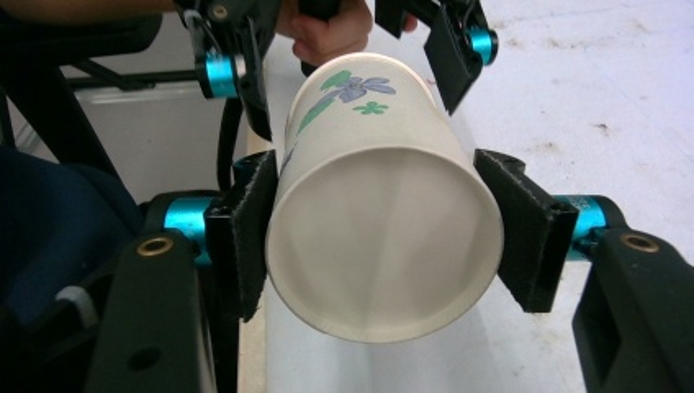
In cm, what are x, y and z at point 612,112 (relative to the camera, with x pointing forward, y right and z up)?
(28.1, 21.2, 6.7)

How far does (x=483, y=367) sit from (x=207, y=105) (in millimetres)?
1410

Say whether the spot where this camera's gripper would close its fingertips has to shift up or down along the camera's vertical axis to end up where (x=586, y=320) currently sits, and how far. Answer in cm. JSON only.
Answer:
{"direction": "down", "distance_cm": 1.9}

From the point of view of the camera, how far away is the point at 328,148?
78 millimetres

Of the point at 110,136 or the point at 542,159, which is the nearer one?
the point at 542,159

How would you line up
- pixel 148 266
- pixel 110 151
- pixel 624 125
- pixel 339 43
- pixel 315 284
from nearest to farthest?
pixel 148 266, pixel 315 284, pixel 339 43, pixel 624 125, pixel 110 151

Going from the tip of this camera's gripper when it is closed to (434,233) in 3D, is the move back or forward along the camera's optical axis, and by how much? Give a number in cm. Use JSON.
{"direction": "back", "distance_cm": 3.2}

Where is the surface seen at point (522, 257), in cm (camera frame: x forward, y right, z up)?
(8.1, 4.0, -1.4)

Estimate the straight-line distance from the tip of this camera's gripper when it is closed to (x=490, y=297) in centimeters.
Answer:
11.7

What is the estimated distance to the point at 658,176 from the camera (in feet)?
0.789

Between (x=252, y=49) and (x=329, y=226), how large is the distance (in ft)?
0.340

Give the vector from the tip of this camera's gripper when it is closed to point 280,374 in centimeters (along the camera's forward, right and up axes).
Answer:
(6.3, -4.1, -8.2)

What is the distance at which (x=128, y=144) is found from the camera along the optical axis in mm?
1241

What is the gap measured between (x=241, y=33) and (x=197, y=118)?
51.29 inches

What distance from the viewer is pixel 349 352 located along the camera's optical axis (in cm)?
18.0

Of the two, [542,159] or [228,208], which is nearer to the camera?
[228,208]

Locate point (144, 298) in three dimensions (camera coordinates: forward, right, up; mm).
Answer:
(56, -32, -16)

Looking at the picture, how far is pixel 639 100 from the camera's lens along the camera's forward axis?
0.949 ft

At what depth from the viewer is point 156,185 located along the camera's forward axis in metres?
1.124

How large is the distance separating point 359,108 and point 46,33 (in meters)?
0.356

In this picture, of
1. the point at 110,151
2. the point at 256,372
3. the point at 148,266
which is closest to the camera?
the point at 148,266

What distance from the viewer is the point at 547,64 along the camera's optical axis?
32.4 centimetres

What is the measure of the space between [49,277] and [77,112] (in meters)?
0.257

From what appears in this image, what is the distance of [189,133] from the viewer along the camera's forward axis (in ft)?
4.176

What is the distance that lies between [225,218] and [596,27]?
44.1 cm

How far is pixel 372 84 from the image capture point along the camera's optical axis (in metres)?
0.106

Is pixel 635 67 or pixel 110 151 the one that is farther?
pixel 110 151
